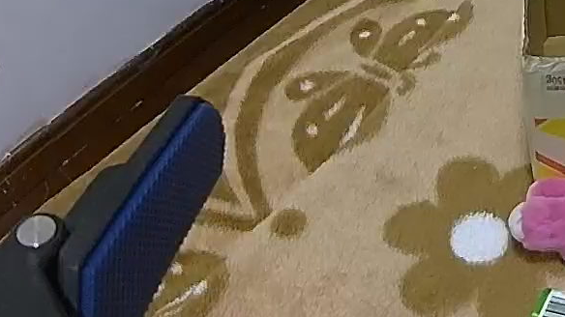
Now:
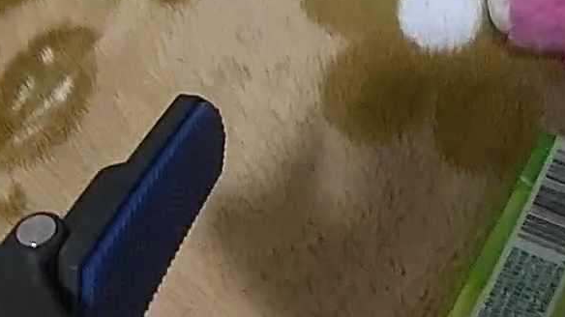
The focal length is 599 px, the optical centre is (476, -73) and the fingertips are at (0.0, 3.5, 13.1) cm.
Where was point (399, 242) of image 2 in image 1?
out of view
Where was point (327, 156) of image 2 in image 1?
out of view
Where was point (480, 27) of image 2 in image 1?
[507, 247]
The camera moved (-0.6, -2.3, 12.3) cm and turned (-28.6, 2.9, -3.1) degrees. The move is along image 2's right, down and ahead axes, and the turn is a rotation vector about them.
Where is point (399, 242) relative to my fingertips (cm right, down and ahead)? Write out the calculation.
Match in image 1: out of view, so can't triangulate
Depth by eye ≈ 17.3 cm
Right of the camera ≈ -2.5 cm
Down from the camera ≈ 10.2 cm
From the fingertips = (right, down, depth) - fingertips = (-2.5, 10.2, 17.3) - (0.0, 3.5, 13.1) = (-2.5, 6.7, 4.2) cm
Between the fingers? no
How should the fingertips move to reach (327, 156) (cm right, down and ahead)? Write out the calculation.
Match in image 1: out of view, so can't triangulate
Depth by eye ≈ 19.0 cm
Right of the camera ≈ -5.1 cm
Down from the camera ≈ 7.8 cm
From the fingertips = (right, down, depth) - fingertips = (-5.1, 7.8, 19.0) - (0.0, 3.5, 13.1) = (-5.1, 4.3, 5.9) cm
Between the fingers? no
